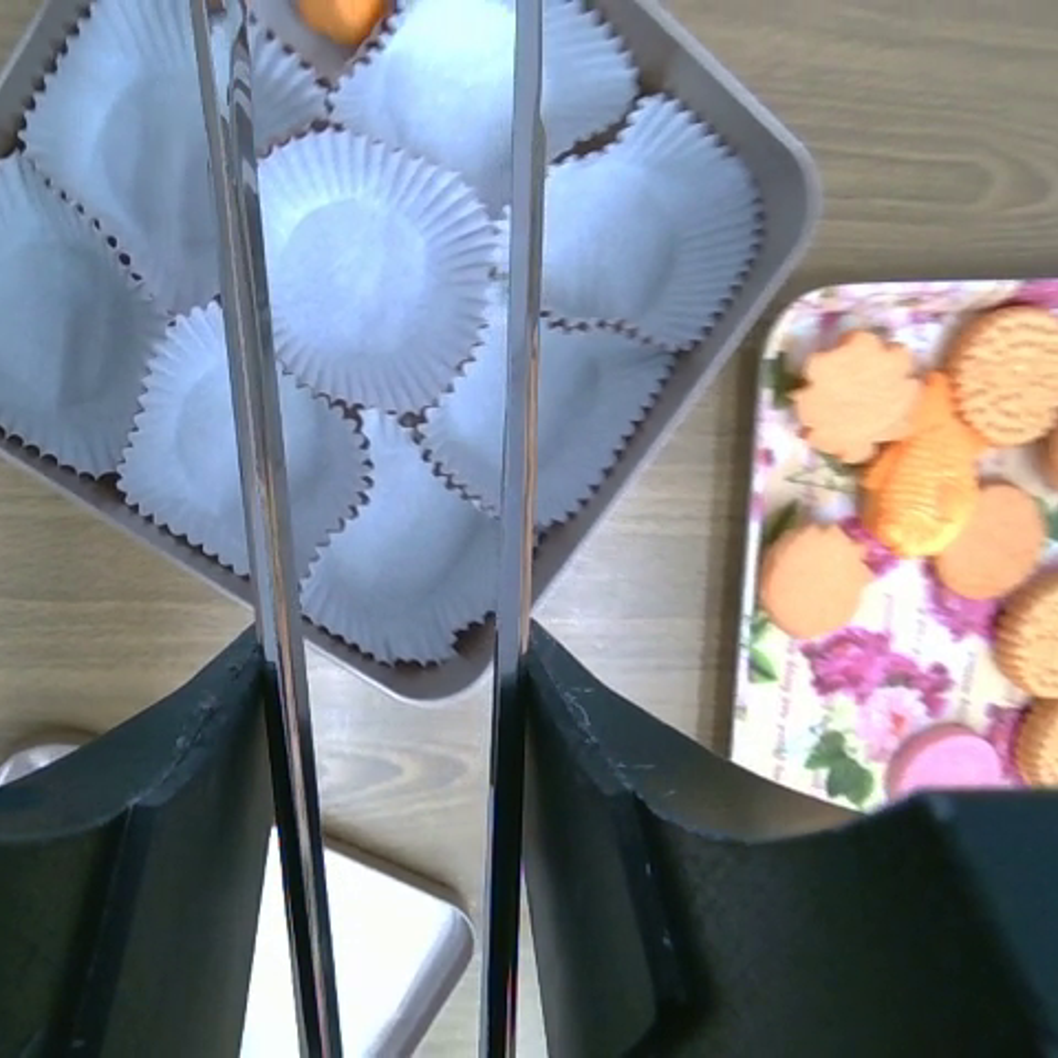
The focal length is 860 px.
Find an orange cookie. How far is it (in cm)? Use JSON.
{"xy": [1017, 362], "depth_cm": 29.3}
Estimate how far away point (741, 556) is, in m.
0.311
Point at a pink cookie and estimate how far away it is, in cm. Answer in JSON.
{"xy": [942, 759], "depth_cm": 33.1}
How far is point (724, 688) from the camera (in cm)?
32.3
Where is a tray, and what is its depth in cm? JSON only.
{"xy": [677, 67], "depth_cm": 22.8}
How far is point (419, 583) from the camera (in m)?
0.284
